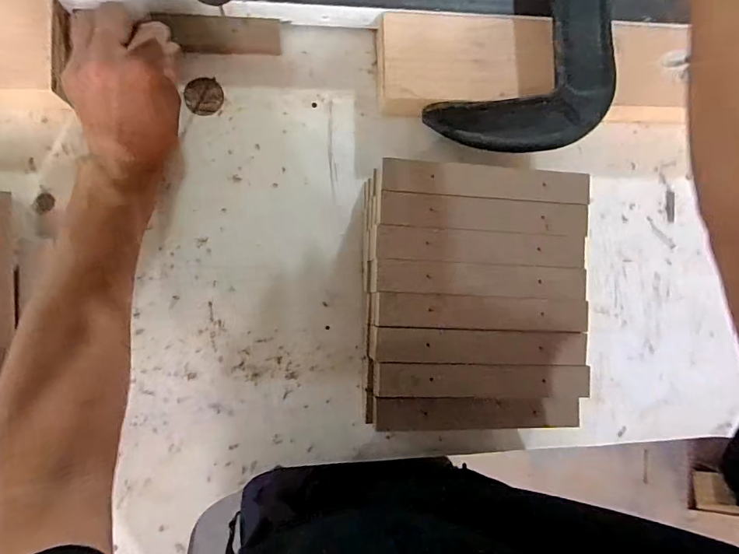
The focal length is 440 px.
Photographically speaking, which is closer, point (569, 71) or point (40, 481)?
point (40, 481)

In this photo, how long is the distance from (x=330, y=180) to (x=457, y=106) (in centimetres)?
13.3

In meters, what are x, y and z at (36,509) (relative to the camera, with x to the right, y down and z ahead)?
(-0.197, 0.137, 0.263)

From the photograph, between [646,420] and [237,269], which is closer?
[237,269]

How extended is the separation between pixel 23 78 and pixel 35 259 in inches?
6.01

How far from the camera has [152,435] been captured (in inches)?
15.45

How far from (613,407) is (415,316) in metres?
0.25

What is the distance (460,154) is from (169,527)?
1.417 ft

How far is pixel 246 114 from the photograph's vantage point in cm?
41.1

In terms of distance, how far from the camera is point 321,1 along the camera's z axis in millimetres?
399

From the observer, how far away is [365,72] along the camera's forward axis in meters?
0.43

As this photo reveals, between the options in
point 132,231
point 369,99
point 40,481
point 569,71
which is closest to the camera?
point 40,481

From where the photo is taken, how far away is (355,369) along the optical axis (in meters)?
0.42

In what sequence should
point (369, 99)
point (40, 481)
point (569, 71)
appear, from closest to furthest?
point (40, 481)
point (569, 71)
point (369, 99)

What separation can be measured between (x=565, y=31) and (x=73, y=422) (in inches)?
19.10

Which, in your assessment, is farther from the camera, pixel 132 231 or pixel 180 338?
pixel 180 338

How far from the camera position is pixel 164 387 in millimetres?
396

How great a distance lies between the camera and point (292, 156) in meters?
0.41

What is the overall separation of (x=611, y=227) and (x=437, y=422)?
0.891ft

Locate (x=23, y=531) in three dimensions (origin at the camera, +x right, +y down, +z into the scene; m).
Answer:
(-0.199, 0.146, 0.255)

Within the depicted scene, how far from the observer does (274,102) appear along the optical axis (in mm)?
414

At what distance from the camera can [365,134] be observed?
42.5 centimetres

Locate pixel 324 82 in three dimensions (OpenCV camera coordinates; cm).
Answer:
(-4.3, -18.5, 42.3)
